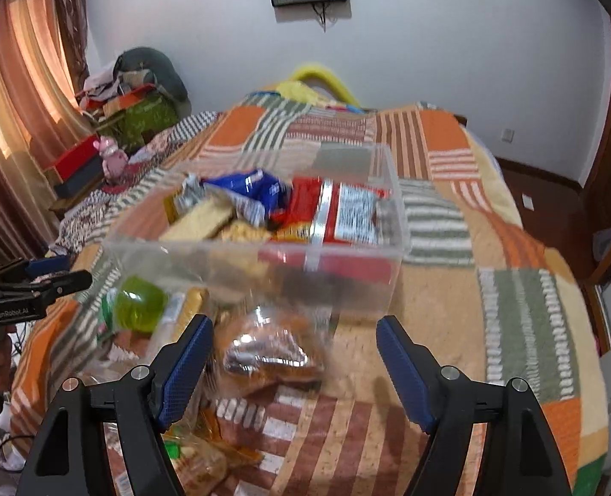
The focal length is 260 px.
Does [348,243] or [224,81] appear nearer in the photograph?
[348,243]

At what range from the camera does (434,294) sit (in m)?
0.20

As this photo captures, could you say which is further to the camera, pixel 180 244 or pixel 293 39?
pixel 293 39

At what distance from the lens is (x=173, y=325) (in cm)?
15.0

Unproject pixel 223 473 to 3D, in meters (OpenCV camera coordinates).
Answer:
(-0.045, 0.129, 0.104)

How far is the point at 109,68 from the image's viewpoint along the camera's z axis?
1.07 meters

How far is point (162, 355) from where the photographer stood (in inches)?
2.99

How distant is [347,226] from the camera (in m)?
0.19

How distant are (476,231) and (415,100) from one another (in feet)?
4.67

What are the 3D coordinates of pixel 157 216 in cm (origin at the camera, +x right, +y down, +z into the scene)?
(-16.7, -3.7, 26.4)

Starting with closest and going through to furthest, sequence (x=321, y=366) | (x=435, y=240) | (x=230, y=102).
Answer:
1. (x=321, y=366)
2. (x=435, y=240)
3. (x=230, y=102)

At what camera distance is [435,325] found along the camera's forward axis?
0.18 metres

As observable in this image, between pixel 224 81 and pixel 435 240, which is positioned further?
pixel 224 81

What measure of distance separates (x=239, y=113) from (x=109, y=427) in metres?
0.76

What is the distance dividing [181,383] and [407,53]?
5.273 ft

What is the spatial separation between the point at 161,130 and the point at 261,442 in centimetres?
182.1

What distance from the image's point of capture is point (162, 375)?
2.62 inches

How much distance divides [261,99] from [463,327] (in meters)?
0.79

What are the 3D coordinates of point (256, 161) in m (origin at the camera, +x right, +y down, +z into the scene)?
(-0.055, -0.099, 0.285)

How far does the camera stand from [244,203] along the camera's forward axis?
23.7 centimetres

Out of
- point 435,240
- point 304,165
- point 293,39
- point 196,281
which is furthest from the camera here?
point 293,39

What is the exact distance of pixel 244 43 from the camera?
46.33 inches

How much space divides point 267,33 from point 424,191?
55.24 inches
